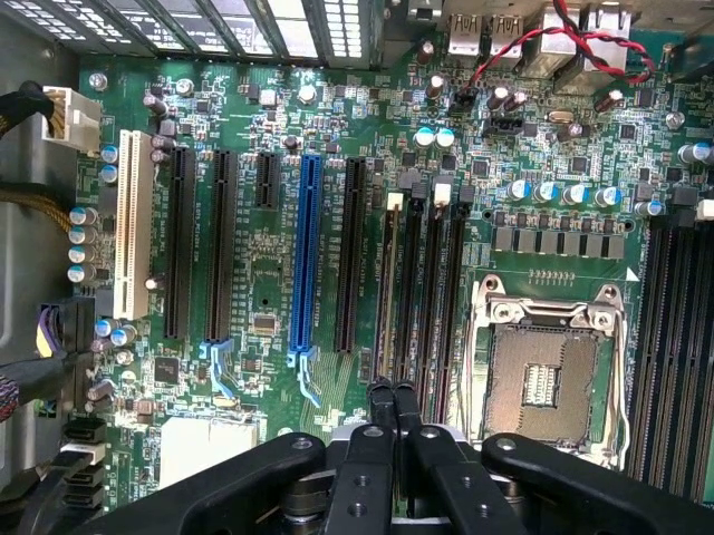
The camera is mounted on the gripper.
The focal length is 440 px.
Which one is more distant from the lens: the surface at x=245, y=513 or the surface at x=119, y=193?
Answer: surface at x=119, y=193
What's nearer the camera in this picture, the surface at x=174, y=505 or the motherboard at x=279, y=256?
Answer: surface at x=174, y=505
Guess how far the open processor socket at x=547, y=385 is from the lens. Give it in cm. Roughly is fine. Number only.
Answer: 21
Checking: how far is the surface at x=145, y=291 from my camera right now? Give it in cm. Roughly is fine. Number only.
Answer: 21
The surface at x=550, y=287 is how far from the camera? Give it in cm. Roughly is fine. Number only.
Answer: 21
i need the depth for the surface at x=116, y=419
Give it in cm. Roughly is fine. Number only.
Answer: 22
